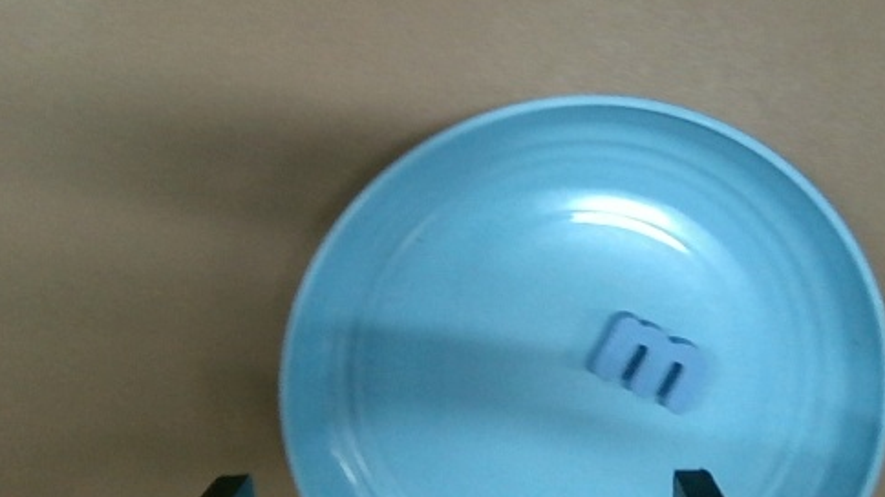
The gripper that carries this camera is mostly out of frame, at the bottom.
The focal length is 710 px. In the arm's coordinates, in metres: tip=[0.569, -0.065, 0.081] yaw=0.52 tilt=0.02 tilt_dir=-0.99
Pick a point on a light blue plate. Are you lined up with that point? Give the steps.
Light blue plate: pixel (399, 331)
Spot straight below the gripper: (477, 365)
Offset right in the picture ~ -0.026 m
Offset up in the picture ~ 0.013 m
Picture right, in the arm's axes = (cos(yaw), sin(yaw)) = (cos(0.52), sin(0.52)) = (0.868, 0.497)
Picture up, in the arm's axes = (-sin(yaw), cos(yaw)) = (-0.497, 0.868)
Move = offset right * picture right + offset up * picture up = -0.026 * (0.868, 0.497) + 0.013 * (-0.497, 0.868) = (-0.029, -0.002) m
Target = tip + move = (0.569, -0.065) + (-0.029, -0.002) = (0.540, -0.067) m
Distance to move = sqrt((-0.029)**2 + (-0.002)**2) = 0.029 m
Lined up (within 0.02 m)? 0.029 >= 0.02, so no
